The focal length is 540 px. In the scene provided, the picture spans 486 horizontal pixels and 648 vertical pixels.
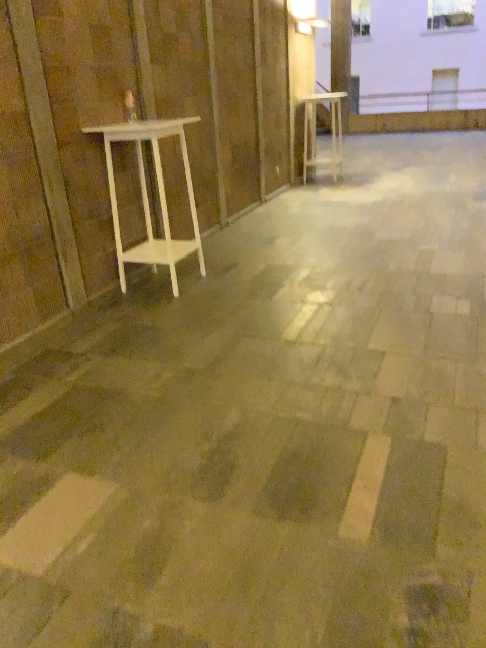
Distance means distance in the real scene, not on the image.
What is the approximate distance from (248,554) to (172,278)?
8.11 ft

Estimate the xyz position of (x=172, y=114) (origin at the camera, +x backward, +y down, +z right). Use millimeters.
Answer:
(-4730, -1783, -613)

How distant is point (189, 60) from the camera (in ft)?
16.1

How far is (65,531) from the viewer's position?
6.05 ft

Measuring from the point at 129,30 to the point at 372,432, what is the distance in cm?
345

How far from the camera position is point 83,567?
170 centimetres

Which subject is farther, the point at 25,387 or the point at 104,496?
the point at 25,387

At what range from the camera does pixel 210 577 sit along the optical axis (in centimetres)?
164

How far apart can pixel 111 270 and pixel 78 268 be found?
1.40 feet

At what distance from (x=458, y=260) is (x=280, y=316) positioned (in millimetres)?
1614

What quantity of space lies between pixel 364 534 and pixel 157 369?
1.51 metres

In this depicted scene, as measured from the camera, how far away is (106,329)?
3.47 m

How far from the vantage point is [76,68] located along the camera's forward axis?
11.5 feet

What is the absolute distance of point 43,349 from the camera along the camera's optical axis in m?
3.21

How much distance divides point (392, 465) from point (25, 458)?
4.92 ft

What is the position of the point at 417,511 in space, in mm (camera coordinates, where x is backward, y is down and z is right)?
(-1855, 670, 605)

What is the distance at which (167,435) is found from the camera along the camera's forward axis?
2.32 metres

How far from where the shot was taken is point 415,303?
3.51m

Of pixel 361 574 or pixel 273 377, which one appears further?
pixel 273 377

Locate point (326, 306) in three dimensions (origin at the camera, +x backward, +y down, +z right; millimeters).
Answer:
(-3545, -70, 557)

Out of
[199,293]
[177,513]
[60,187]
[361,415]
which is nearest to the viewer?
[177,513]

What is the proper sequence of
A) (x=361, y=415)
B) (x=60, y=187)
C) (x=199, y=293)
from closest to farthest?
(x=361, y=415)
(x=60, y=187)
(x=199, y=293)

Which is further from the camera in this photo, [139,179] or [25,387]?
[139,179]
